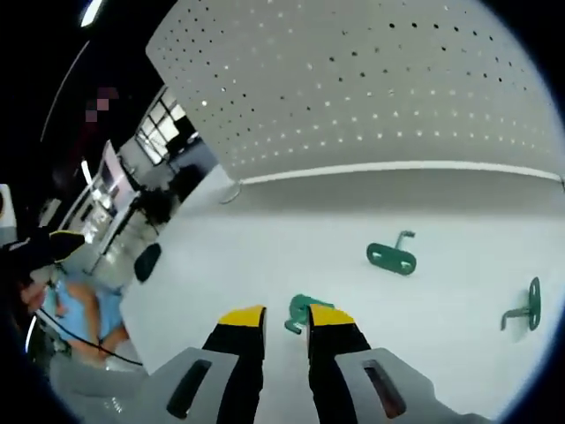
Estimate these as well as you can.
Q: How much distance separates the camera from the plate at pixel (371, 88) in millimetres? Number only.
A: 151
Q: how far the surface at (289, 347) from the plate at pixel (371, 88)
Give it in millimetres. Number only.
A: 263
Q: Tell me how much more distant the surface at (166, 103) is than the surface at (389, 358). Give it in millimetres. Number only.
A: 3478
Q: Checking: how far is the surface at (205, 87) from my camera right now in millimetres? Number only.
A: 217
Q: Is the distance from the camera to the surface at (258, 184) smaller than the distance from the camera to the surface at (309, 209)? (Y/N)
A: N
Q: In the actual world, the surface at (389, 358) is how far from the surface at (205, 87) in millimetres? Number only.
A: 344
Q: What is the depth value of the surface at (289, 347) in millimetres? Number only.
A: 128
Q: i need the depth for the surface at (206, 304)
Give it in millimetres. Number only.
A: 198
